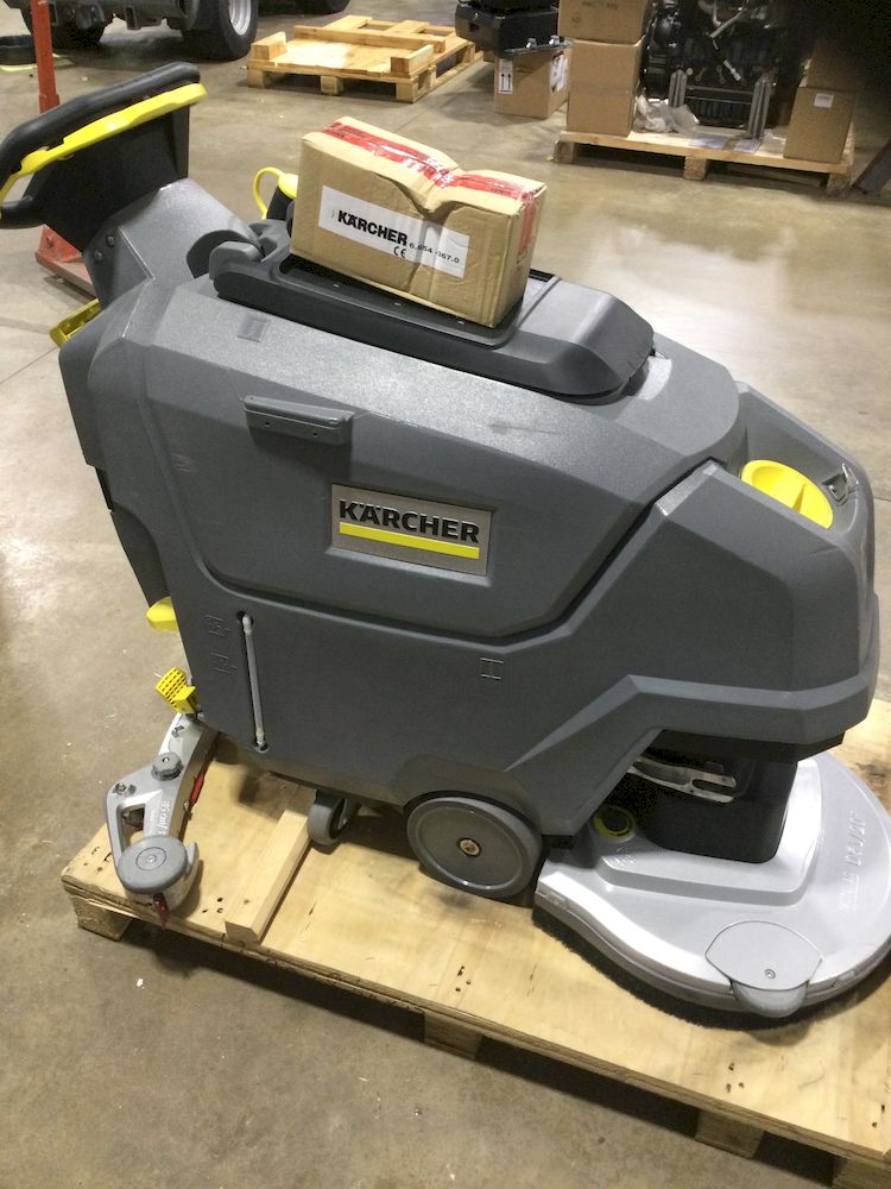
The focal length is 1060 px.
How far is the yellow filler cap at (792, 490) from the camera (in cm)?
123.1
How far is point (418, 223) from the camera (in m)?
1.111
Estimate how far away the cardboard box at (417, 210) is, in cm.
116.0
